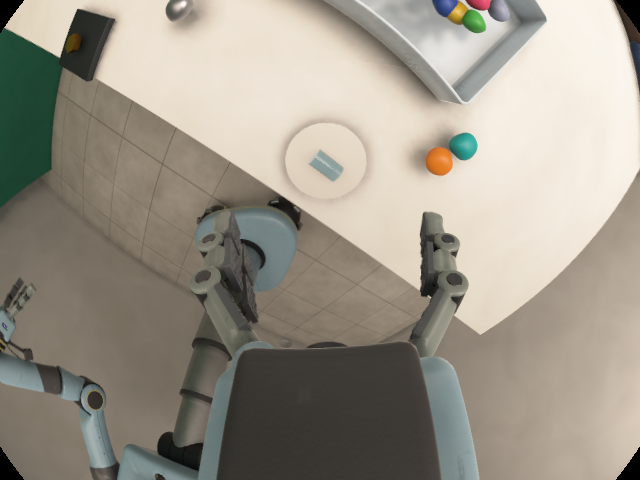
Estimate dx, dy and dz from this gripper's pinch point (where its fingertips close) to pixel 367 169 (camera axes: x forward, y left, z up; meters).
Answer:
(0.144, -0.056, 0.087)

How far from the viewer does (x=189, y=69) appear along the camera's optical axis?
0.662 feet

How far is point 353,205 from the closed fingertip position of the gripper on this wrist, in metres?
0.187

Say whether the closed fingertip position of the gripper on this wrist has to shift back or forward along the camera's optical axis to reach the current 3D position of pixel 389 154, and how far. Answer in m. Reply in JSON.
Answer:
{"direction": "forward", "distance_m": 0.130}

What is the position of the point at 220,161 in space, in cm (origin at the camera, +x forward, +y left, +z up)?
(100.6, 48.6, 38.4)

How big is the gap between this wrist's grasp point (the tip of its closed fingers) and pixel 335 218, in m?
0.193

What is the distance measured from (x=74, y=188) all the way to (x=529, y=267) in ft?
8.410

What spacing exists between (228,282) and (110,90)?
4.986ft

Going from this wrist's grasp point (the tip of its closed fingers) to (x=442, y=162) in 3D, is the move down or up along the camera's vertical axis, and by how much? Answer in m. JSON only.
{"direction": "up", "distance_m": 0.085}

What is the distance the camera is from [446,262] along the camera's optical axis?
0.099m

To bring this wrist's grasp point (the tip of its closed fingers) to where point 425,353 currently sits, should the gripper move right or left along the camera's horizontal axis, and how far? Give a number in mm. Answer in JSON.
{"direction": "right", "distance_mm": 30}

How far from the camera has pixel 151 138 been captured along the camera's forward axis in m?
0.900

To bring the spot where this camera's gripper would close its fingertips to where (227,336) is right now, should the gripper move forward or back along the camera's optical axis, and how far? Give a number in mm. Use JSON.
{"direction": "back", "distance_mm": 77}

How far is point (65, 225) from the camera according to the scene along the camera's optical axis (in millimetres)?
1011

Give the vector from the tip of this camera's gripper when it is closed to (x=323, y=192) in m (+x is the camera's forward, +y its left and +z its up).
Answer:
(0.149, 0.003, 0.056)

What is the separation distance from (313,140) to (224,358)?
662 millimetres

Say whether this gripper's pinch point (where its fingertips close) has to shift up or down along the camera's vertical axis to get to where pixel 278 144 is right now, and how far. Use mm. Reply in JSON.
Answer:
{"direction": "up", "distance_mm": 115}

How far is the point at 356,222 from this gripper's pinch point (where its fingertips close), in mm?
201

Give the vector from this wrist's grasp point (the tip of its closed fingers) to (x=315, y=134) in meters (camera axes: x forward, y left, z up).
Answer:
(0.103, 0.012, 0.117)

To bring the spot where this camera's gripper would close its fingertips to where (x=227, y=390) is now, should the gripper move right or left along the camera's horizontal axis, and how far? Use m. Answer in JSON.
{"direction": "left", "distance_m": 0.031}
